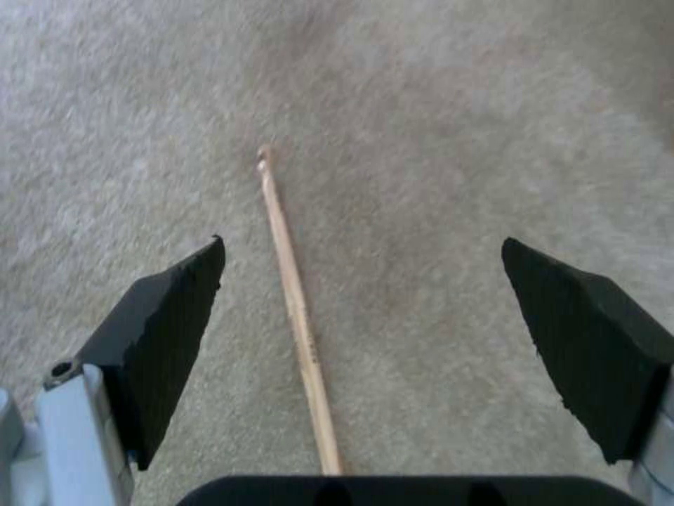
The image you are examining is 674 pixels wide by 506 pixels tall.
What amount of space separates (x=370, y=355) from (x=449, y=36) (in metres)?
0.310

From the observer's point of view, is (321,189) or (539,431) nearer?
(539,431)

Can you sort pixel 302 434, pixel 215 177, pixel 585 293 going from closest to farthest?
pixel 585 293 < pixel 302 434 < pixel 215 177

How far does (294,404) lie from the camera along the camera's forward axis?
0.884 feet

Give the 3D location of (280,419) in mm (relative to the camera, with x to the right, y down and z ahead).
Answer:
(-43, 98, 265)

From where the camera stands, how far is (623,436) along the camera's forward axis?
0.076 meters

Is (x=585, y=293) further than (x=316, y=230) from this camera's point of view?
No

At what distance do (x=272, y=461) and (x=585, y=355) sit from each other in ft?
0.742

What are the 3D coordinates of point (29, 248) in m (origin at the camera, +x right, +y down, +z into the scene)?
(-0.267, -0.003, 0.294)

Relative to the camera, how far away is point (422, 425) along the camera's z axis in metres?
0.269

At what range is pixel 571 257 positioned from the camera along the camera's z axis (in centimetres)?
32.4

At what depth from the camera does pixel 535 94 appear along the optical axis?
389 millimetres

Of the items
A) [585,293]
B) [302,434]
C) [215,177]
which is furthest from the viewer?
[215,177]

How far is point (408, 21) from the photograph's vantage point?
0.414 m

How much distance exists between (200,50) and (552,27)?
0.431 meters

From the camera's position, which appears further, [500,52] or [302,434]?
[500,52]

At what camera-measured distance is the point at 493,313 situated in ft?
0.990

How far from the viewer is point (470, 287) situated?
30.9cm

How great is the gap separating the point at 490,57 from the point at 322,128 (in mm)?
218

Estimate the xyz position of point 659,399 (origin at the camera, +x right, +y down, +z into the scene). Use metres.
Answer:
(0.068, 0.023, 0.070)

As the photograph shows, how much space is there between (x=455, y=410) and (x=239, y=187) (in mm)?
246

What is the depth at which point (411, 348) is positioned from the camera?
288 millimetres

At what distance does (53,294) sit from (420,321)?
0.313 metres
